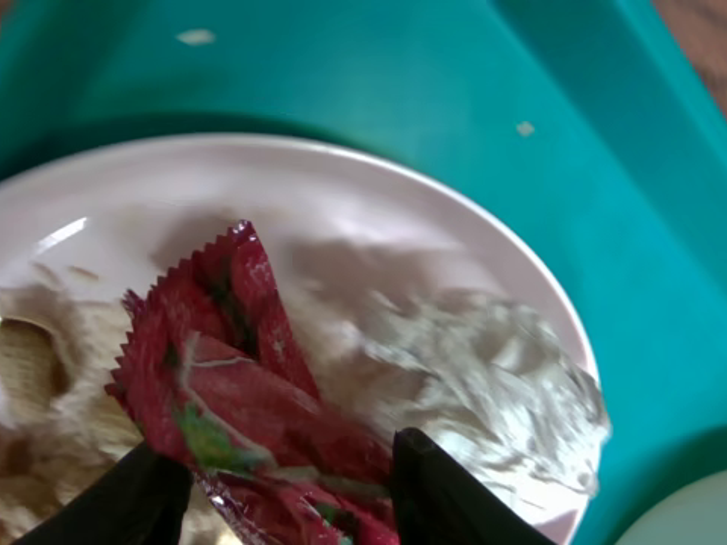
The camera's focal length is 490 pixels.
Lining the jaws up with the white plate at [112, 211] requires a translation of 4 cm to the left and 4 cm up.
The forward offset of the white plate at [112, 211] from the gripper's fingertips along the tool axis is 3 cm.
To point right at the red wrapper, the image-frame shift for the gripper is up.
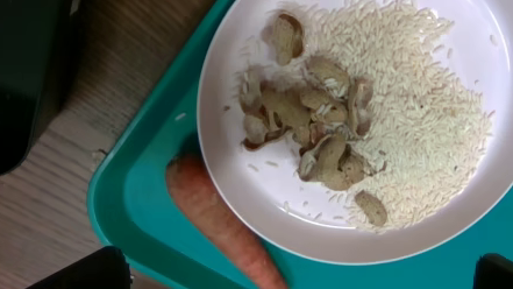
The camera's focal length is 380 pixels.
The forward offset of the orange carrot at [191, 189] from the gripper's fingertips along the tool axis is 9 cm.
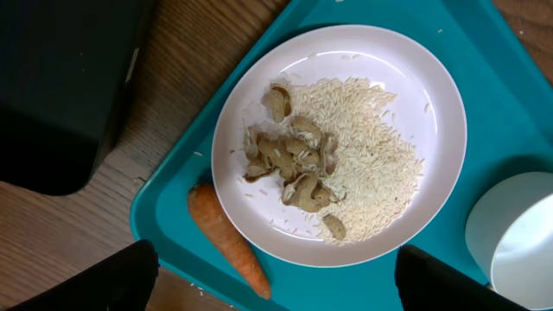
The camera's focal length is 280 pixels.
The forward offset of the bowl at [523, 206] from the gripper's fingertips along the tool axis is 9 cm.
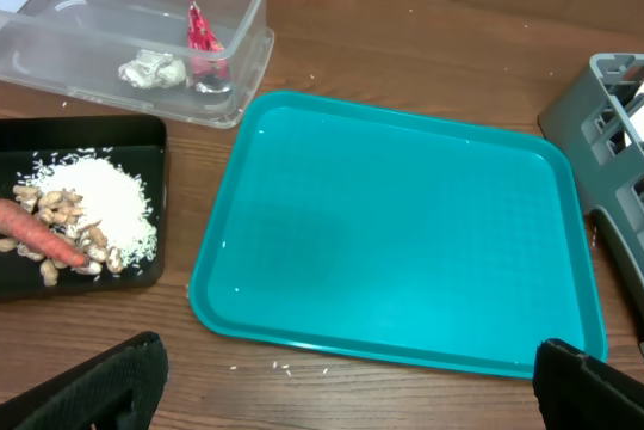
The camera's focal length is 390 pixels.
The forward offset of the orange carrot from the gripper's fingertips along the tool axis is 23 cm.
